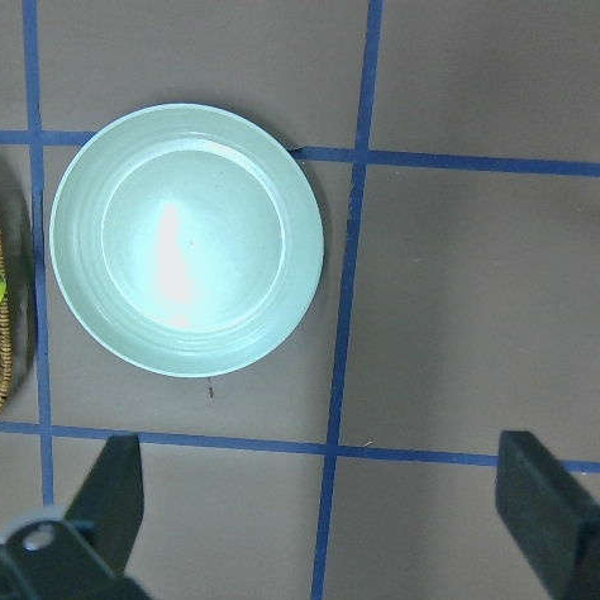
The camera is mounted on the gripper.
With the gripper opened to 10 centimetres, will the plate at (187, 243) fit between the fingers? No
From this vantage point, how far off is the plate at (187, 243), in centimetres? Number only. 44.3
